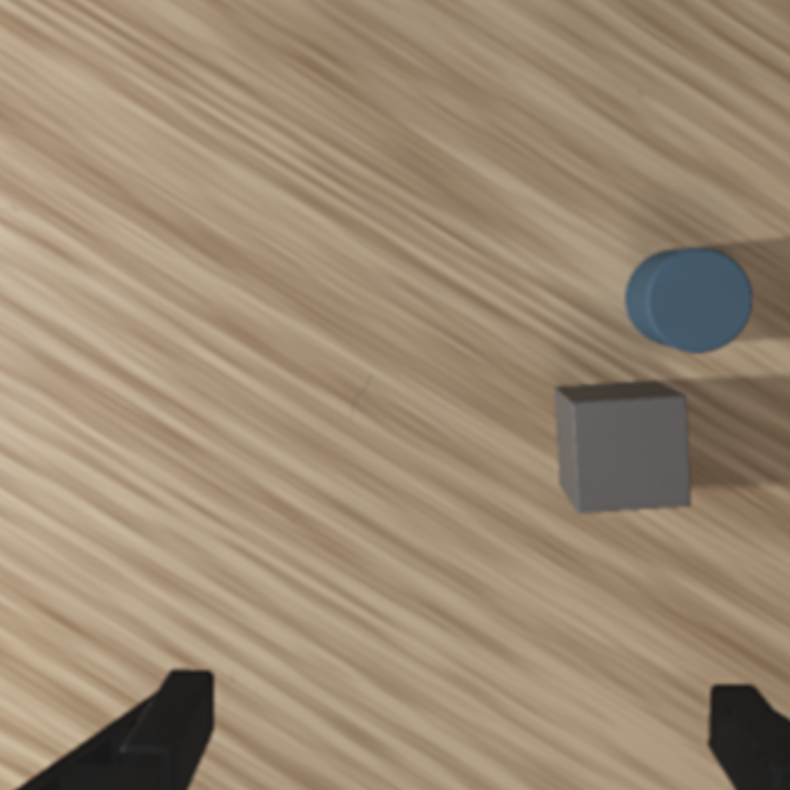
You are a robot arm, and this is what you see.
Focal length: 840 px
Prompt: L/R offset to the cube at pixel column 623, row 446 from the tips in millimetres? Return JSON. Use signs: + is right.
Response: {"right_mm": 59}

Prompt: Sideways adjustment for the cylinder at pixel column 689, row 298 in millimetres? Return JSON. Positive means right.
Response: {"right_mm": 81}

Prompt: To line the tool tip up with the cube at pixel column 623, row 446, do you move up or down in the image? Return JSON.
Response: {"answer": "up"}

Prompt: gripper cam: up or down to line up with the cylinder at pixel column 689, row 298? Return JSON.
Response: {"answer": "up"}

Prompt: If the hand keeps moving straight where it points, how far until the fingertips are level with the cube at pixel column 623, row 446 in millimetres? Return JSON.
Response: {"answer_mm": 118}

